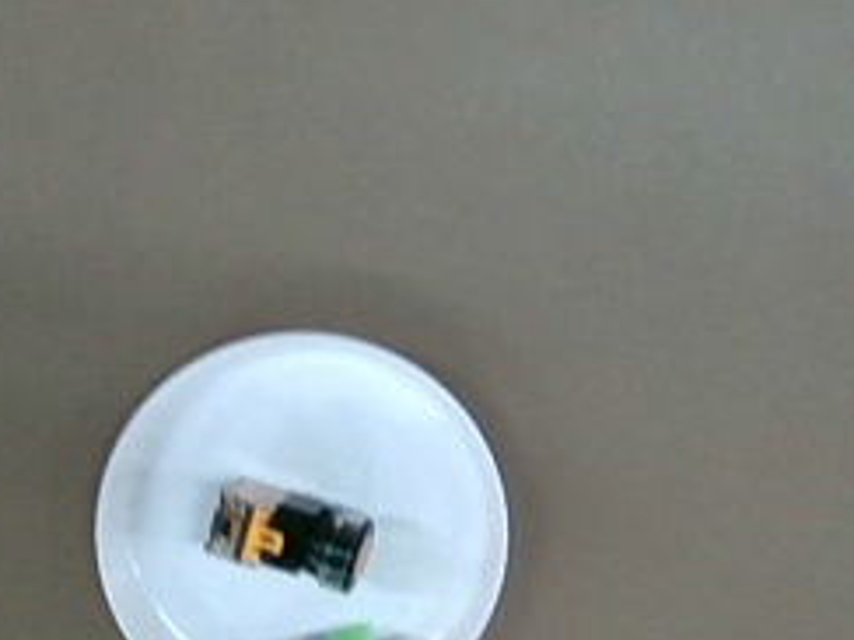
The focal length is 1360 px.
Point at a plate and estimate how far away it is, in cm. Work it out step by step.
Position in the image: (334, 417)
Opposite edges: (96, 533), (505, 533)
Size in the image = 505 − 96 = 409 px
Physical size ≈ 18.2 cm
Distance = focal length × physical size ÷ size in the image = 1360 × 18.2 ÷ 409 = 60.5 cm
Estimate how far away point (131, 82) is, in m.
0.602
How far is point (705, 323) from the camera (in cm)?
62.8
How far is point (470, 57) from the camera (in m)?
0.611
